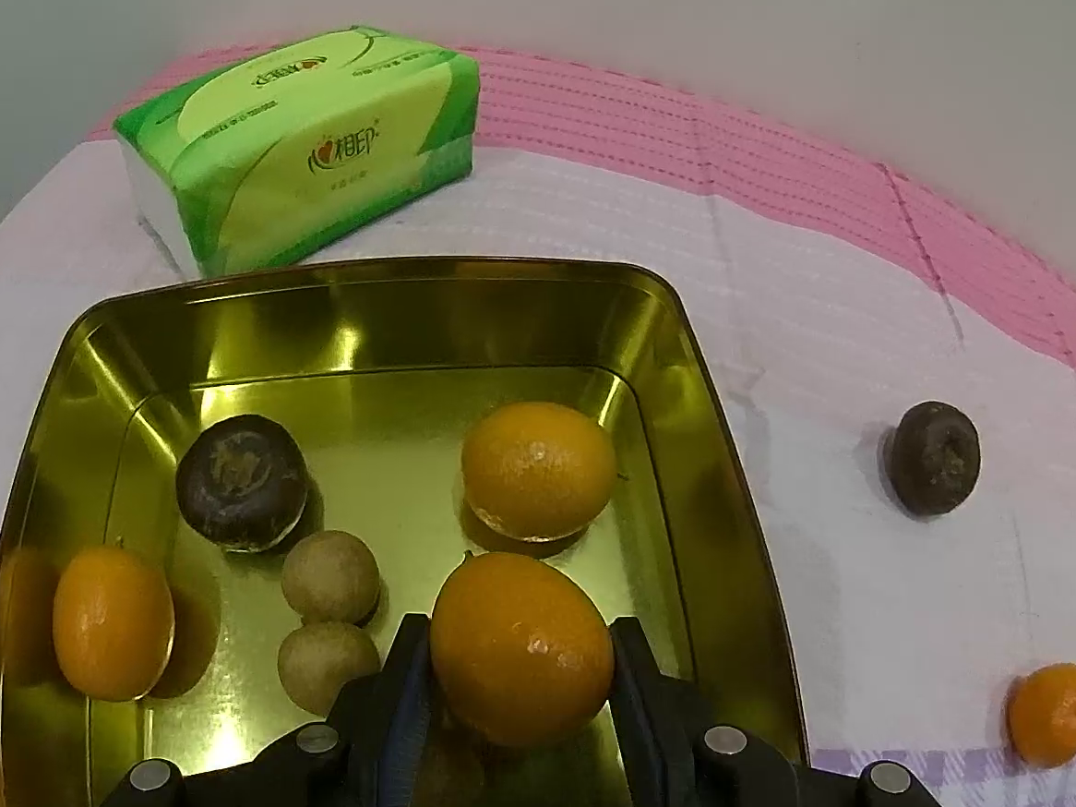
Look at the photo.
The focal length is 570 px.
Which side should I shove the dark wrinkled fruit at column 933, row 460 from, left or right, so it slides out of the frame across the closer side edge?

Left

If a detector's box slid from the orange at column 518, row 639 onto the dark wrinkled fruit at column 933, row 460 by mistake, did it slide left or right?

Right

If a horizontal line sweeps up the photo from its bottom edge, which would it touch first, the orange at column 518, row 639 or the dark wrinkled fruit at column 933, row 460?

The orange

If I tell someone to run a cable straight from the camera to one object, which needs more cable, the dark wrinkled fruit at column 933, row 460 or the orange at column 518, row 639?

The dark wrinkled fruit

